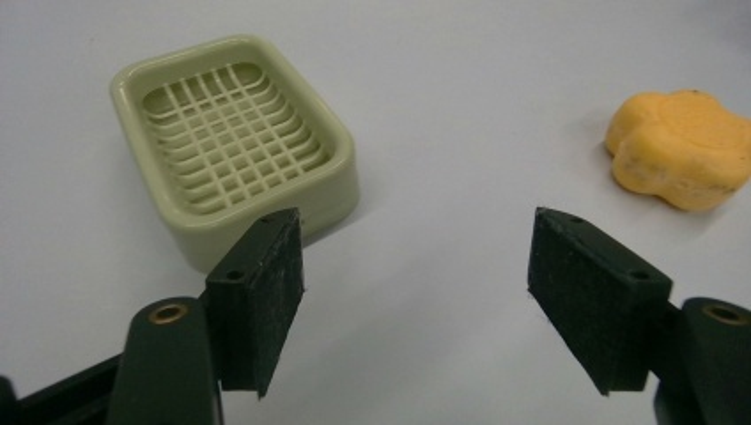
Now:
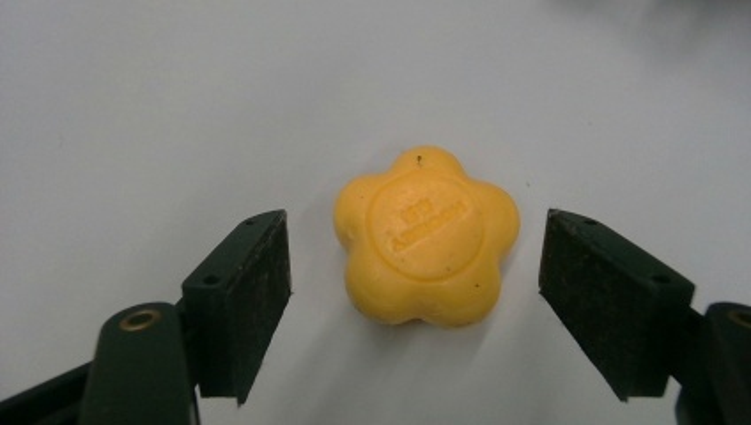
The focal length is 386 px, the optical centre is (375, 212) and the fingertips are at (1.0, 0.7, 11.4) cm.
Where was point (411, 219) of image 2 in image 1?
[690, 116]
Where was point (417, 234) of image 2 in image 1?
[695, 124]
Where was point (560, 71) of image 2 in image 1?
out of view
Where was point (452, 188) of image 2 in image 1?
[717, 111]
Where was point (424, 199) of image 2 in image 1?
[699, 110]
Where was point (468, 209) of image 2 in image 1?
[731, 123]
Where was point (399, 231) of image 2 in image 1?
[682, 119]
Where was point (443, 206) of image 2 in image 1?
[713, 117]
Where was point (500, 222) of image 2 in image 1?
out of view
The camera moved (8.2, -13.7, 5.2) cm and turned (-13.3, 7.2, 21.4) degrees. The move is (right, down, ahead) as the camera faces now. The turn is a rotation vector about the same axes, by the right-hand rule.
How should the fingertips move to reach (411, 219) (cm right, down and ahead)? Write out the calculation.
Match in image 1: (690, 116)
Lens distortion: small
Without the rotation = (690, 116) rotated by (13.3, -7.2, -21.4) degrees = (576, -80)
Parallax in y = -80 − 219 = -299 px
Pixels from centre = -80 − 212 = -292 px
Depth = (focal length × move down − pixels from centre × move ahead) ÷ parallax = (386 × (-13.7) − (-292) × 5.2) ÷ (-299) = (-5288.2 − (-1518.4)) ÷ (-299) = -3769.8 ÷ (-299) = 12.6 cm
Right of the camera = (x − centre x) × depth ÷ focal length = (411 − 375) × 12.6 ÷ 386 = 1.2 cm
Down from the camera = (y − centre y) × depth ÷ focal length = (219 − 212) × 12.6 ÷ 386 = 0.2 cm
Offset = (right, down, depth) − fingertips = (1.2, 0.2, 12.6) − (1.0, 0.7, 11.4) = (0.2, -0.5, 1.2) cm
Between the fingers? maybe
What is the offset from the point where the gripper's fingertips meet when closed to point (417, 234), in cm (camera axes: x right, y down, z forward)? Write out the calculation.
Match in image 1: (695, 124)
Lens distortion: small
Without the rotation = (695, 124) rotated by (13.3, -7.2, -21.4) degrees = (582, -72)
Parallax in y = -72 − 234 = -306 px
Pixels from centre = -72 − 212 = -284 px
Depth = (focal length × move down − pixels from centre × move ahead) ÷ parallax = (386 × (-13.7) − (-284) × 5.2) ÷ (-306) = (-5288.2 − (-1476.8)) ÷ (-306) = -3811.4 ÷ (-306) = 12.5 cm
Right of the camera = (x − centre x) × depth ÷ focal length = (417 − 375) × 12.5 ÷ 386 = 1.4 cm
Down from the camera = (y − centre y) × depth ÷ focal length = (234 − 212) × 12.5 ÷ 386 = 0.7 cm
Offset = (right, down, depth) − fingertips = (1.4, 0.7, 12.5) − (1.0, 0.7, 11.4) = (0.4, 0.0, 1.1) cm
Between the fingers? maybe
